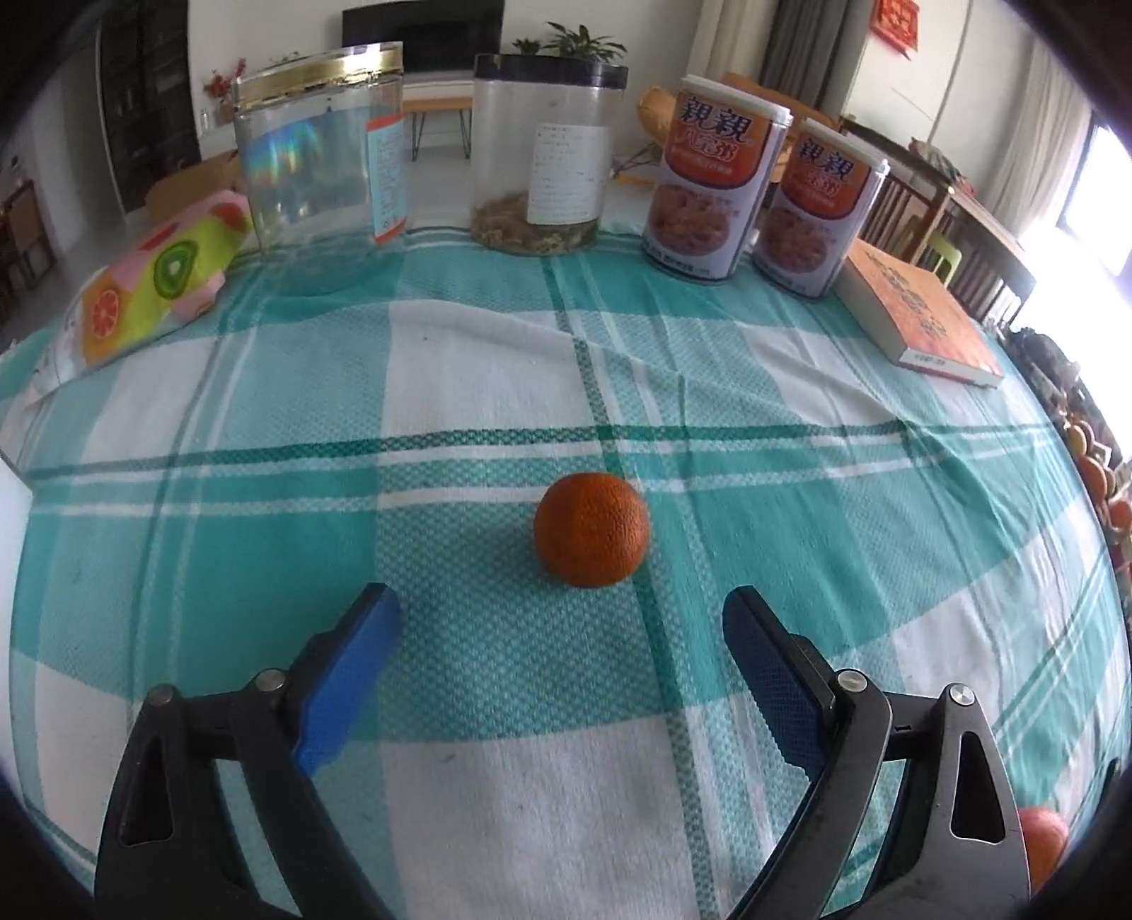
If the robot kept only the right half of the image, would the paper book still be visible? yes
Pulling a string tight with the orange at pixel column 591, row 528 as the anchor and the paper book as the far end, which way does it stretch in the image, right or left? right
